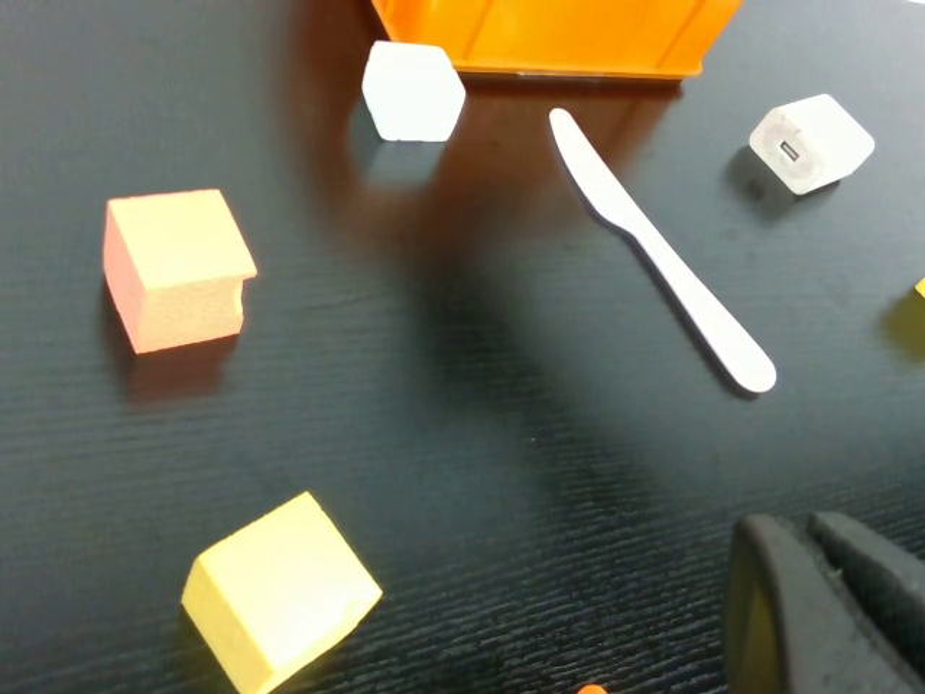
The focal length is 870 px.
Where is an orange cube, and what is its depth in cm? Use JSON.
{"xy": [178, 263], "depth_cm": 28.0}
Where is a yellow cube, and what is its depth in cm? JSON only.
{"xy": [275, 593], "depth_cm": 23.0}
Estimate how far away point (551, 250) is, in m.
0.405
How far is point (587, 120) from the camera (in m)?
0.479
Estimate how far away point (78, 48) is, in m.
0.373
